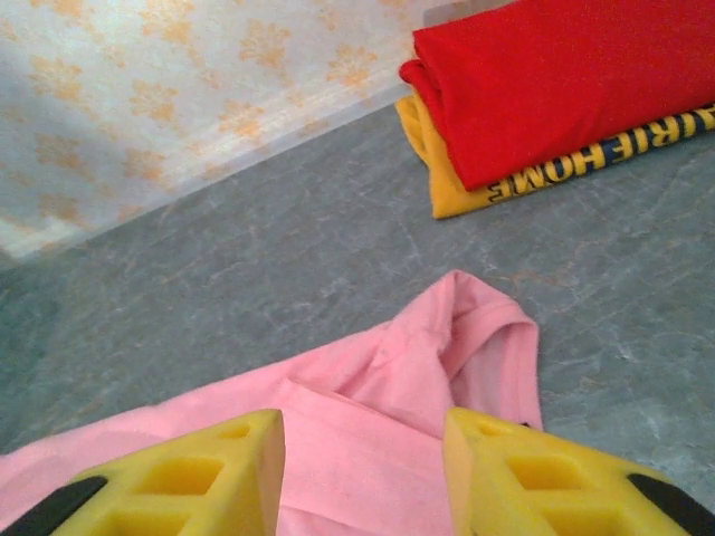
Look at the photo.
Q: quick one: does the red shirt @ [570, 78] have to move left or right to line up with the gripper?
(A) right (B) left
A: (B) left
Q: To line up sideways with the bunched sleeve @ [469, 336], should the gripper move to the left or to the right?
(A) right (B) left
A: (A) right
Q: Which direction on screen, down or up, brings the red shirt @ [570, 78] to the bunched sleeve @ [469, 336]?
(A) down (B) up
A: (A) down
